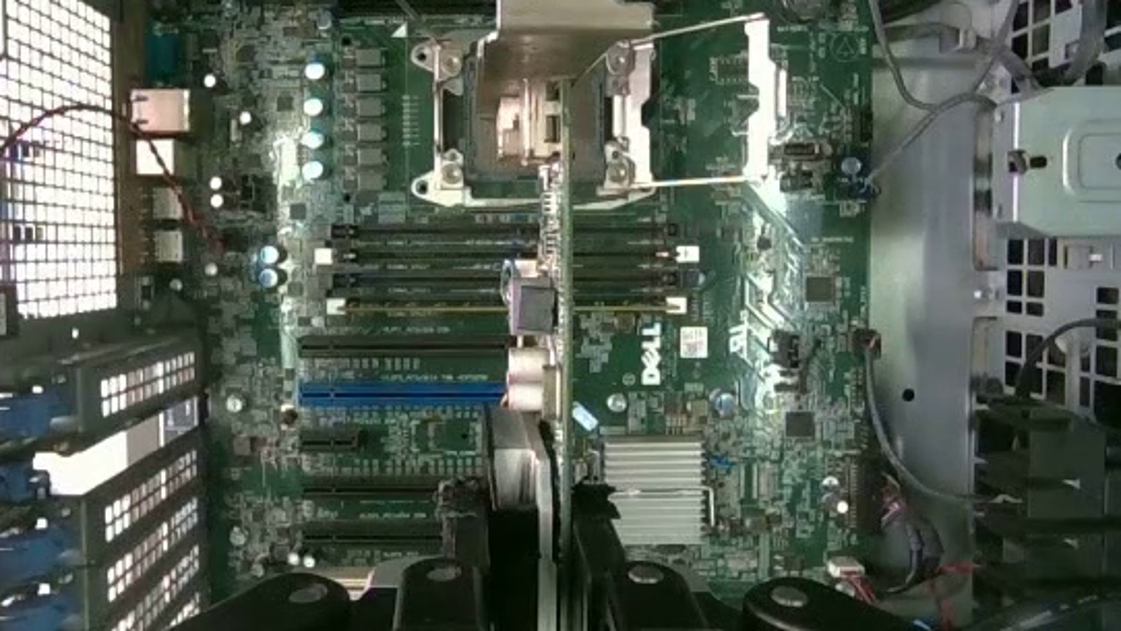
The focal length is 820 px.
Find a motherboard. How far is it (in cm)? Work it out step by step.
Position in the image: (389, 197)
Endpoints: (149, 250), (867, 253)
Span in the image = sqrt((867 - 149)^2 + (253 - 250)^2) = 718 px
Actual span ≈ 30.0 cm
Depth = focal length * actual span / span in the image = 820 * 30.0 / 718 = 34.3 cm
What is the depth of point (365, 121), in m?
0.345
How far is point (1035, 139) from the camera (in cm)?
26.3
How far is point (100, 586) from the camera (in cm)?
25.5
